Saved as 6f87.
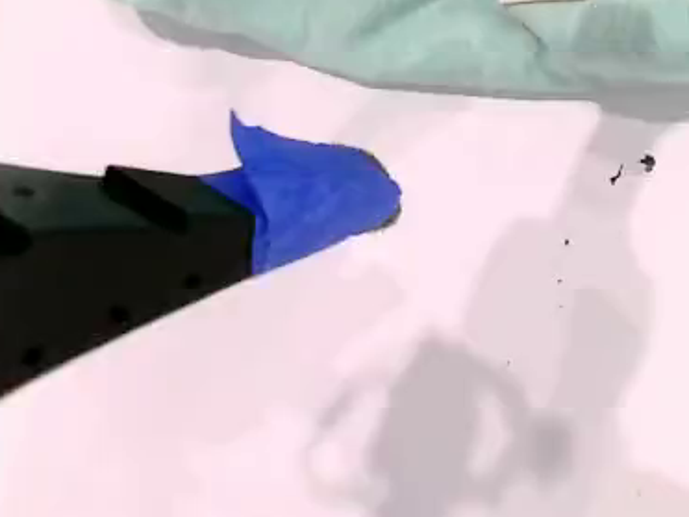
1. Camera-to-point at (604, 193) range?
15.5 cm
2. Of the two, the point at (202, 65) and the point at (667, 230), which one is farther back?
the point at (202, 65)
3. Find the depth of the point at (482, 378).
17.2 cm
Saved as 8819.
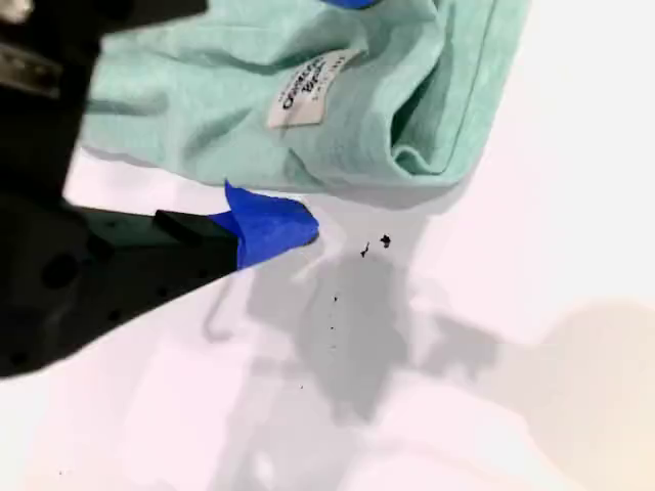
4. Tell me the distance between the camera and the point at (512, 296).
10.2 cm
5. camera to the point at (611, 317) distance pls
9.0 cm
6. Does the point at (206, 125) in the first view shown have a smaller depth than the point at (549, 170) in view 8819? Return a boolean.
false
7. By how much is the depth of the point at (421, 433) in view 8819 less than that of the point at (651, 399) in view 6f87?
3.5 cm
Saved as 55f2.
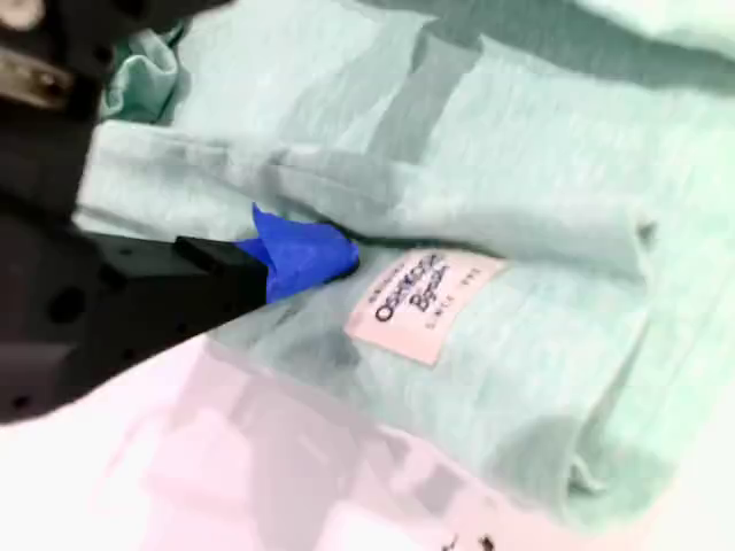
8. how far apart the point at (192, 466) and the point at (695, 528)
11.9 cm
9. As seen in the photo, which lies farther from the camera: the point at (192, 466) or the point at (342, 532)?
the point at (192, 466)
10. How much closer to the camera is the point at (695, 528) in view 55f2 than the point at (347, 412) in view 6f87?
12.2 cm
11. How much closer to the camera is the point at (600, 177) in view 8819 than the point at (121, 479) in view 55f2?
4.5 cm
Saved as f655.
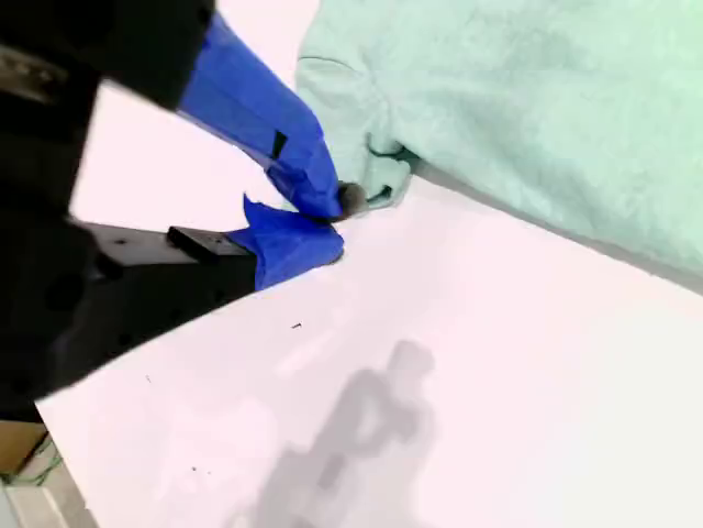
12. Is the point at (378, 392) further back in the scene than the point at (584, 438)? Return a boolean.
true
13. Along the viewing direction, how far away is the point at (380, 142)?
19.0 cm
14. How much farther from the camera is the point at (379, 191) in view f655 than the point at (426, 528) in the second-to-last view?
9.7 cm
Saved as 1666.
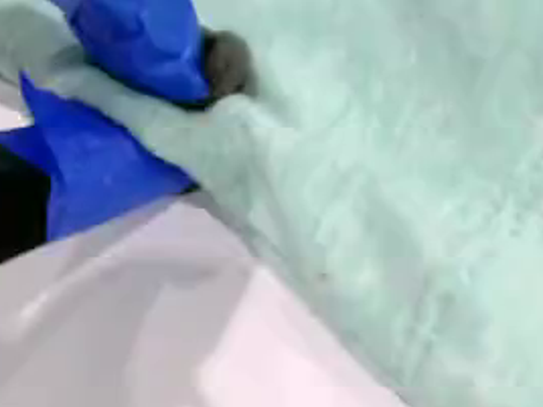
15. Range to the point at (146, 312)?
11.0 cm
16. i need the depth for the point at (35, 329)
11.6 cm
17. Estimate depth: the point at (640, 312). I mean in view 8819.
8.7 cm
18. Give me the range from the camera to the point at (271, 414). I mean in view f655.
19.6 cm
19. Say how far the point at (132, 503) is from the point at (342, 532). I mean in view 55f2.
7.2 cm
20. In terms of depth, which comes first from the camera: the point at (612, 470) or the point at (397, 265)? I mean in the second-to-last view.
the point at (612, 470)
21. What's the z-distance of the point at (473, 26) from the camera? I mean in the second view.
10.7 cm
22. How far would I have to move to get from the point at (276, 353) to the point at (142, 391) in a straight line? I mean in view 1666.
1.9 cm
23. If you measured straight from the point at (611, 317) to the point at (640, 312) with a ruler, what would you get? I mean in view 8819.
0.5 cm
